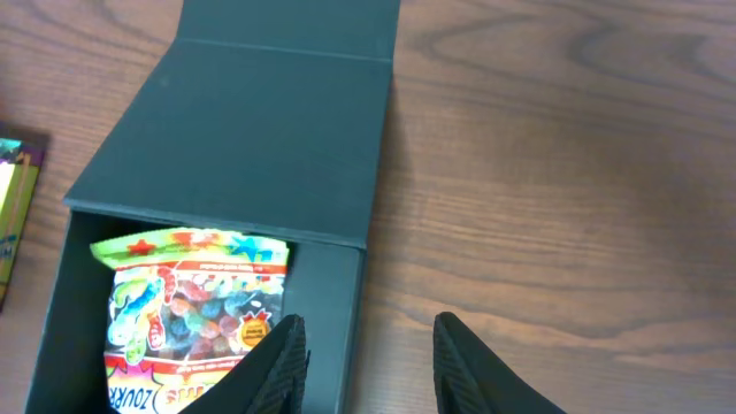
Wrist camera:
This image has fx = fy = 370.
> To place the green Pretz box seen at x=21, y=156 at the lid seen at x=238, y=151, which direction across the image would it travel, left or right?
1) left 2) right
2) right
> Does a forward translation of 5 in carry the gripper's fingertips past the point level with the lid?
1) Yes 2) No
2) No
